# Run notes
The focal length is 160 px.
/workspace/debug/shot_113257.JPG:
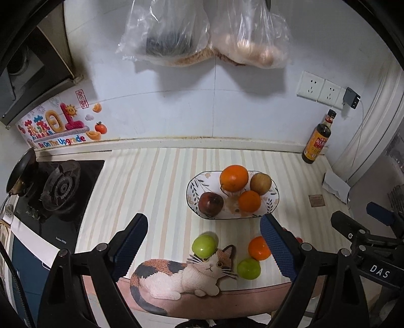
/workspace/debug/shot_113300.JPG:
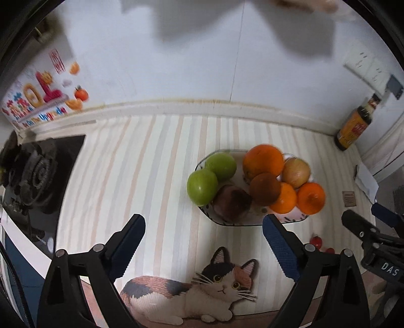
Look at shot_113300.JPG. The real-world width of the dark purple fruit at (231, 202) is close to 2.2 in.
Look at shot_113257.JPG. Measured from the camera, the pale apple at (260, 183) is 16.4 in away.
